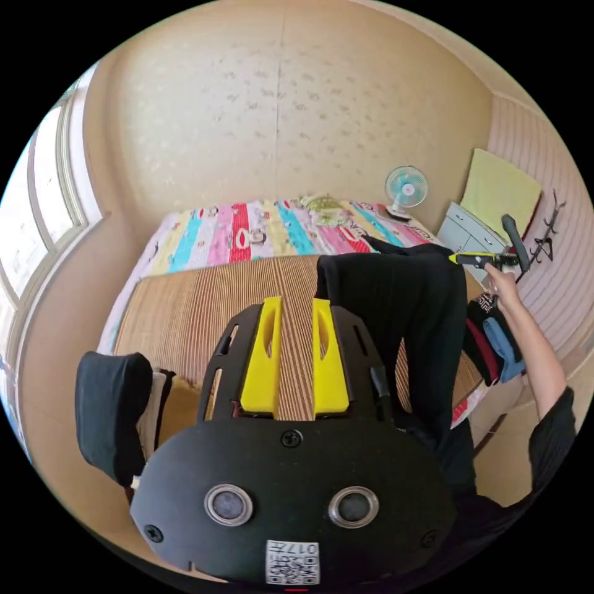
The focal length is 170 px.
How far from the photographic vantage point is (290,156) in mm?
1215

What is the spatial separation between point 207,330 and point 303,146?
1616mm

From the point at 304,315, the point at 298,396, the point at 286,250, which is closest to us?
the point at 298,396

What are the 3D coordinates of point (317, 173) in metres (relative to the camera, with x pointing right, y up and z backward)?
(0.159, 1.207, -1.367)

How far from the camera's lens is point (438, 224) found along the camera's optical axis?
75.14 inches

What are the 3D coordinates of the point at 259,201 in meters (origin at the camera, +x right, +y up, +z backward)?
(-0.373, 0.933, -1.425)

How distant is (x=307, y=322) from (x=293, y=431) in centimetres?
62.2

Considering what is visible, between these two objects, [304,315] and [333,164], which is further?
[333,164]

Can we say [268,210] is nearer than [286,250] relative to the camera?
No

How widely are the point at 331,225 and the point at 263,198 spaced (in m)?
0.750

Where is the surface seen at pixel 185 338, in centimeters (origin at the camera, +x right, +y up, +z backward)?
(-41.9, -13.1, -55.4)

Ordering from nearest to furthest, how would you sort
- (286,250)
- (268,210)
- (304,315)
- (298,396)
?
(298,396)
(304,315)
(286,250)
(268,210)

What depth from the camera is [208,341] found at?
562 millimetres

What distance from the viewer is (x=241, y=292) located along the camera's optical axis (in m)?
0.724

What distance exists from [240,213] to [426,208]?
222.4 centimetres

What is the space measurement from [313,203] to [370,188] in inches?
30.00

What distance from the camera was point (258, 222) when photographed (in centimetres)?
115.9

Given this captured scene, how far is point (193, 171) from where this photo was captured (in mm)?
1072

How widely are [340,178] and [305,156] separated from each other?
403mm

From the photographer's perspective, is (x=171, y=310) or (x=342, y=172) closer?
(x=171, y=310)

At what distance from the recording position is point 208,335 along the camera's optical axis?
57.6 centimetres

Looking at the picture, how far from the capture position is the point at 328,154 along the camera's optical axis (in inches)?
49.07

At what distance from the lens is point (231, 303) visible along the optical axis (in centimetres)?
68.1
